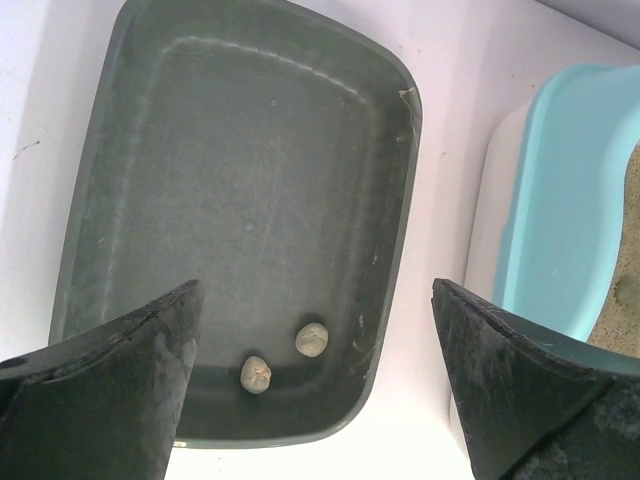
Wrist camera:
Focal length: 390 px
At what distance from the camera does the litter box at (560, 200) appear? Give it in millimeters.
I'd estimate 332 millimeters.
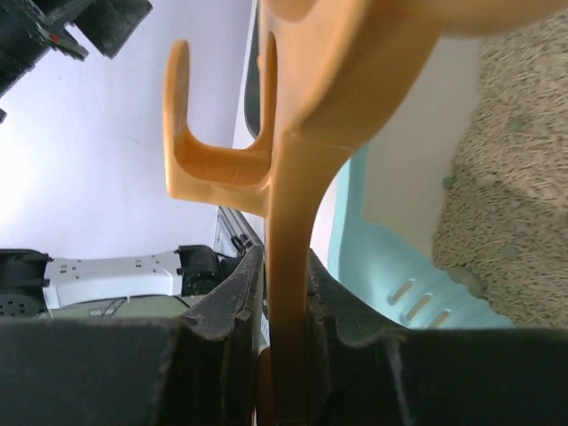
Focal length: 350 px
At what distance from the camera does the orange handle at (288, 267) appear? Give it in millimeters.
I'd estimate 85 millimeters.
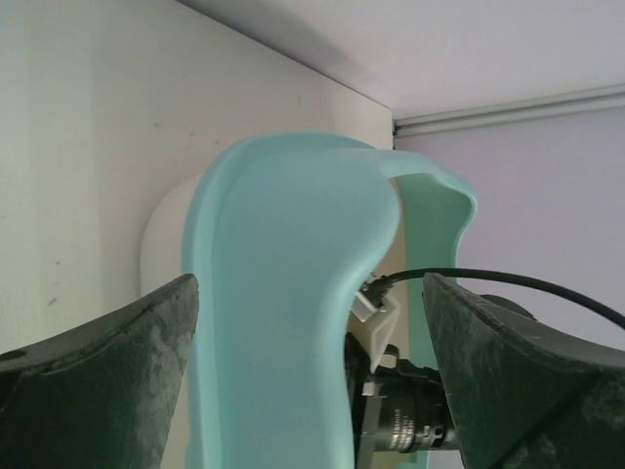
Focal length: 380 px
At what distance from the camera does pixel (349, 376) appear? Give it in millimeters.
I'd estimate 242 millimeters.
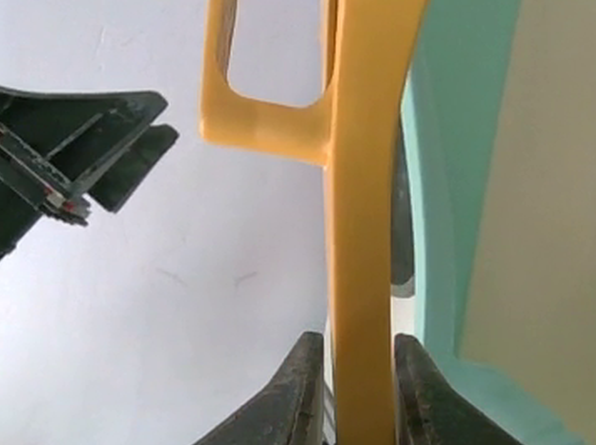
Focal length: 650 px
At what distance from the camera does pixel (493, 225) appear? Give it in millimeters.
I'd estimate 263 millimeters.
